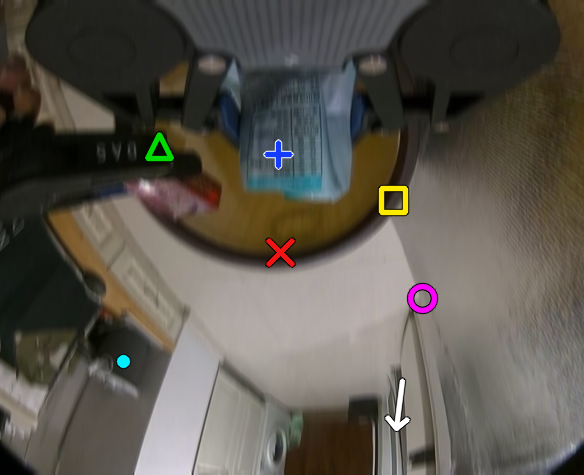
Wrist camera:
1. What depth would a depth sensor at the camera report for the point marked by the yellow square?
20.7 centimeters
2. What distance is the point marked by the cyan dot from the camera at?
82.8 centimeters
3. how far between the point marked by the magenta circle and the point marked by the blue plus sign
36.1 centimeters
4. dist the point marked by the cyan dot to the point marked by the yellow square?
118.0 centimeters
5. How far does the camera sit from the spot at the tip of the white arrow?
113.5 centimeters
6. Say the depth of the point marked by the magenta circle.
36.5 centimeters
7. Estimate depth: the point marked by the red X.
26.9 centimeters
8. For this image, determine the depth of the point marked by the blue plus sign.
11.3 centimeters
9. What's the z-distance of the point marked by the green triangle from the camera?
11.9 centimeters
